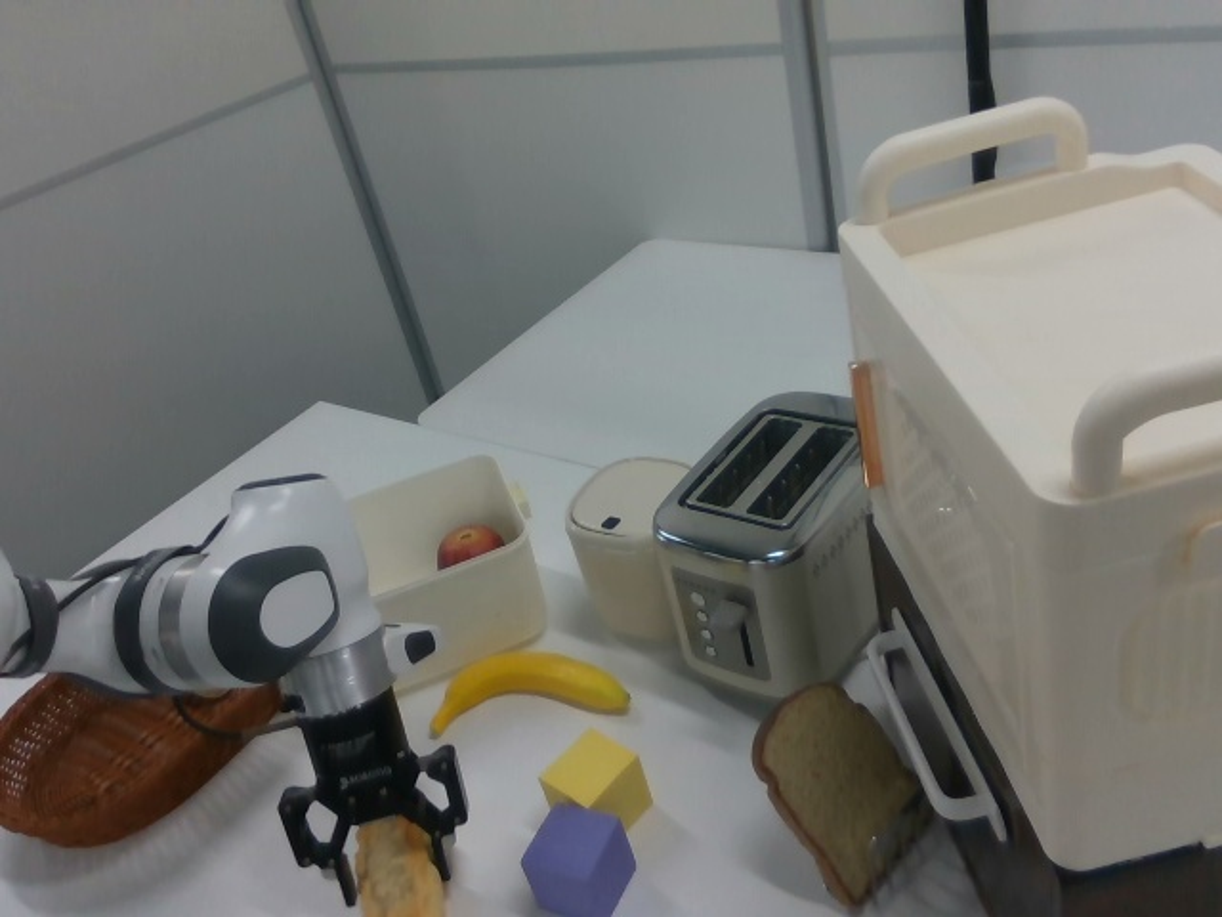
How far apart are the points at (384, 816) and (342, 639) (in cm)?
16.2
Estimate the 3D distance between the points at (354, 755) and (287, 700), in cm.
6.7
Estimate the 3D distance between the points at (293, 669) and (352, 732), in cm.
6.7
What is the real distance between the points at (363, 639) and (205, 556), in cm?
13.9
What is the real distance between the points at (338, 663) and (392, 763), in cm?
10.5
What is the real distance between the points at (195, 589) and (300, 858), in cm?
27.6
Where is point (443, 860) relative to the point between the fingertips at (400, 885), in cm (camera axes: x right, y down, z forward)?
3.8, -2.4, -1.2
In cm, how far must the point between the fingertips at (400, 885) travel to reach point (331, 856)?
6.4
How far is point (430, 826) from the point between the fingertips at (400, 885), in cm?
6.5
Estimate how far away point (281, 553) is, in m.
0.819
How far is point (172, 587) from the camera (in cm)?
78.8
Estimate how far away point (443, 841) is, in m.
0.940
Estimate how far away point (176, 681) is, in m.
0.799
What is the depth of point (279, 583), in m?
0.793
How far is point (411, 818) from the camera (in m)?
0.923
